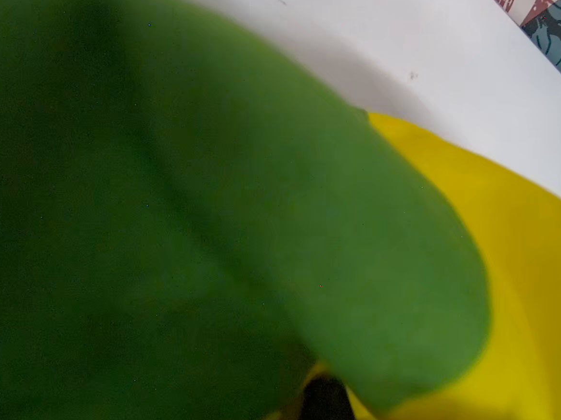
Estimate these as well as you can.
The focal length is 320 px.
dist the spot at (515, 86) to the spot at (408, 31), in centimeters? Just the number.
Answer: 8.8
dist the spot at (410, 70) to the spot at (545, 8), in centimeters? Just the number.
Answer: 17.0
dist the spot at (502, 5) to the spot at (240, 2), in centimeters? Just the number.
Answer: 21.9
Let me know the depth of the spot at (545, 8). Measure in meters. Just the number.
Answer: 0.210
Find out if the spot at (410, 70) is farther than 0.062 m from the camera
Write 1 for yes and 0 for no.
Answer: 1
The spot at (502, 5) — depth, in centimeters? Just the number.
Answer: 21.7
